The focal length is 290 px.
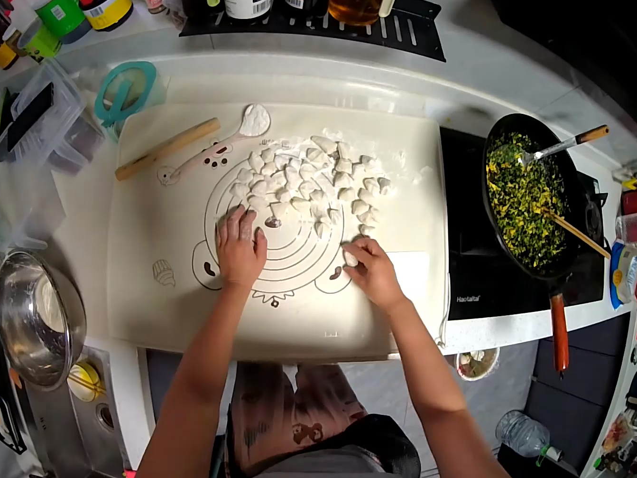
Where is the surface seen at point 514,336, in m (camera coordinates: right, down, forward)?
(0.483, 0.239, 0.573)

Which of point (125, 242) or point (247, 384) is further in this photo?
point (247, 384)

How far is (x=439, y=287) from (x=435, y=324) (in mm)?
79

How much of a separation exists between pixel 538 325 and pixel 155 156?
3.214 ft

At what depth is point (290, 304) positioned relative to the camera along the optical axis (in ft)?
1.721

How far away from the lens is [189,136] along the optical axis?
509 millimetres

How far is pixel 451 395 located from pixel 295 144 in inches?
20.21

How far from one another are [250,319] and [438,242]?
400 millimetres

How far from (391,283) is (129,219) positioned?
0.515 metres

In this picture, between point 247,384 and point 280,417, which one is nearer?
point 280,417

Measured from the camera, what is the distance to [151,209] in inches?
19.86

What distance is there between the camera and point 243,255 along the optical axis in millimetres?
473

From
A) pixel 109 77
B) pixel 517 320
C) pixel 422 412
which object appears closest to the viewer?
pixel 422 412

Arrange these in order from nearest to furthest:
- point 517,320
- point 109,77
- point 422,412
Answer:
1. point 422,412
2. point 109,77
3. point 517,320

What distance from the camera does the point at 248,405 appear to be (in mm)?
527

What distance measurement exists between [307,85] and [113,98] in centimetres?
41.7

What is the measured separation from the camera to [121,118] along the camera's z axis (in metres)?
0.425

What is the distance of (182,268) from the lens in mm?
503

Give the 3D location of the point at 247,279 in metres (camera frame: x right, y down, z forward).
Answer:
(-0.120, 0.068, 0.480)

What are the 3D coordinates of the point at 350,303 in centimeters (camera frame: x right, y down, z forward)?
(5.9, 12.0, 53.7)

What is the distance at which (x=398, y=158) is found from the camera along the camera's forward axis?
571 mm

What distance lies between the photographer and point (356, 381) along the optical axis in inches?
50.42
